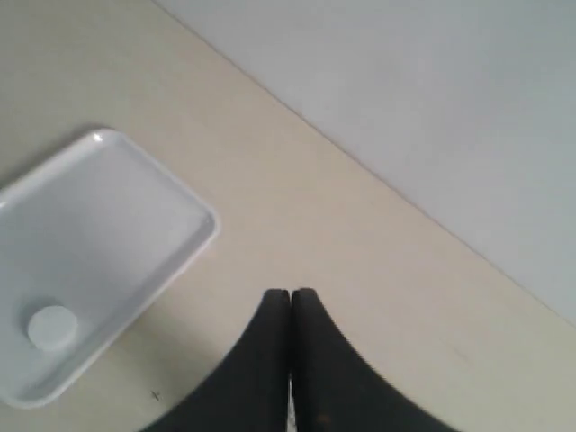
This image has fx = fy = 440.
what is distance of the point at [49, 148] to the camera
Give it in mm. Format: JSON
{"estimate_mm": 496}
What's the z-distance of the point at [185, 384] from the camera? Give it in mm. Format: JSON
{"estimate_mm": 431}
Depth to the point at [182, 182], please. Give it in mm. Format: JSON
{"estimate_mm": 517}
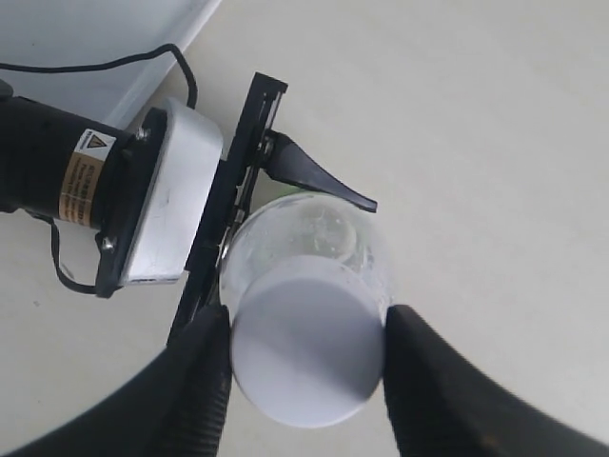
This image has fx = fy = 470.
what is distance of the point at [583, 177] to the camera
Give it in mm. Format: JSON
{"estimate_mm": 348}
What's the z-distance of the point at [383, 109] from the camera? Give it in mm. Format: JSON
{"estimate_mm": 343}
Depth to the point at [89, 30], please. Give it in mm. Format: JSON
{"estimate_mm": 338}
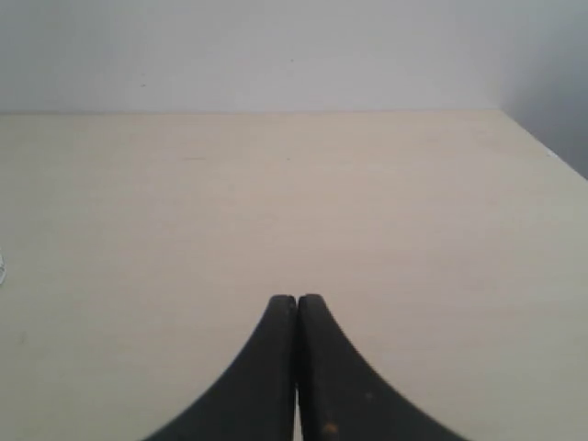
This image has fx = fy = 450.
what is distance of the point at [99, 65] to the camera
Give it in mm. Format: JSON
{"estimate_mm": 624}
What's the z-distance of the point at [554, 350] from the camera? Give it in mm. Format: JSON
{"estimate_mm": 344}
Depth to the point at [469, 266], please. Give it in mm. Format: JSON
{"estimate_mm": 418}
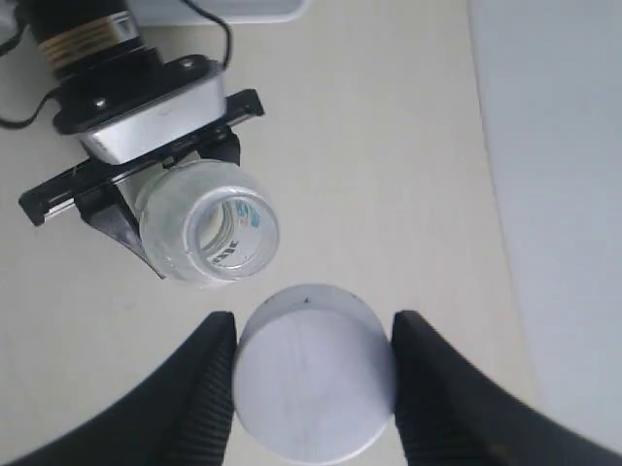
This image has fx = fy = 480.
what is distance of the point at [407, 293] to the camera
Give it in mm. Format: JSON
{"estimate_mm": 508}
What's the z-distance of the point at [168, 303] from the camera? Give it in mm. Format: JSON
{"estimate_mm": 401}
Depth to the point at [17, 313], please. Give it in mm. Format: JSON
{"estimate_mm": 354}
